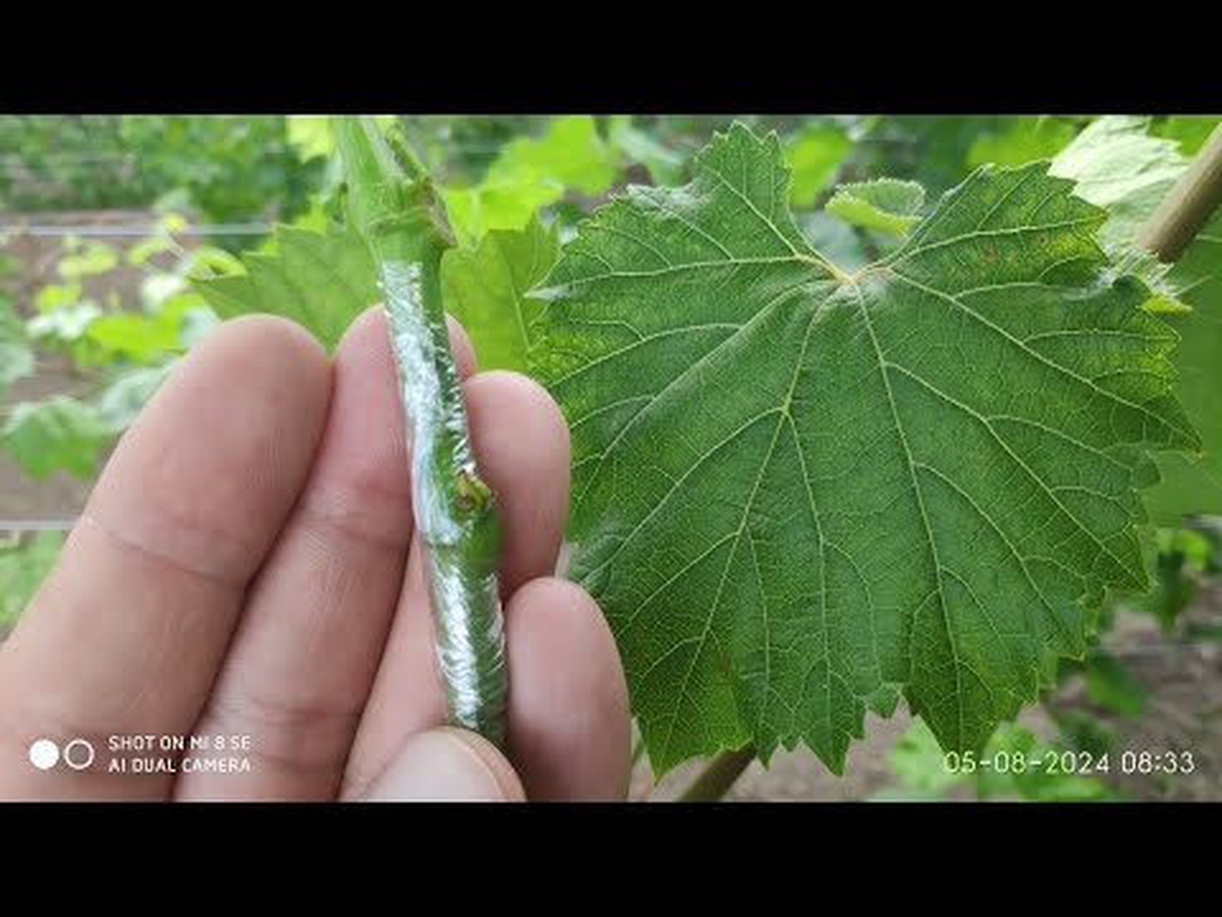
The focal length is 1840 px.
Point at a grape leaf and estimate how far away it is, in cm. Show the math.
Location: (849, 452)
Edge pixels: (574, 477), (1185, 421)
Apparent span = sqrt((1185 - 574)^2 + (477 - 421)^2) = 614 px
Actual span: about 8.2 cm
Distance from the camera = focal length * actual span / apparent span = 1840 * 8.2 / 614 = 24.6 cm
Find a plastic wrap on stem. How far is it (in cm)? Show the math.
Location: (449, 508)
Edge pixels: (408, 263), (490, 737)
Apparent span = sqrt((490 - 408)^2 + (737 - 263)^2) = 481 px
Actual span: about 6.2 cm
Distance from the camera = focal length * actual span / apparent span = 1840 * 6.2 / 481 = 23.7 cm
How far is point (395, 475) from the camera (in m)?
0.259
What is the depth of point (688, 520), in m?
0.248
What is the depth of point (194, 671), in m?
0.256
